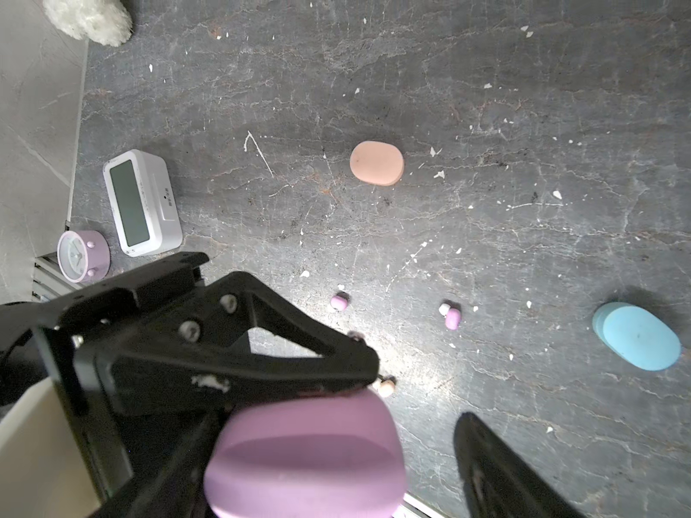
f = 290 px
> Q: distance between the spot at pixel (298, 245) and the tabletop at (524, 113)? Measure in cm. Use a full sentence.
Taking depth into account, the spot at pixel (298, 245) and the tabletop at (524, 113) are 28.3 centimeters apart.
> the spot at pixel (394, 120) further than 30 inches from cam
no
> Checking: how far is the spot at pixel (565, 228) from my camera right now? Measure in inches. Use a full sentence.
From where the picture was taken, the spot at pixel (565, 228) is about 11.4 inches away.
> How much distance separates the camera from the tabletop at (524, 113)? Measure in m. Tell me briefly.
The tabletop at (524, 113) is at a depth of 0.292 meters.
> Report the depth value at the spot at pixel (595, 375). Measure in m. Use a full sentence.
The spot at pixel (595, 375) lies at roughly 0.295 meters from the camera.
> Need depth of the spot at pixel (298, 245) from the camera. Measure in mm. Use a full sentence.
Looking through the camera, the spot at pixel (298, 245) is about 383 millimeters away.
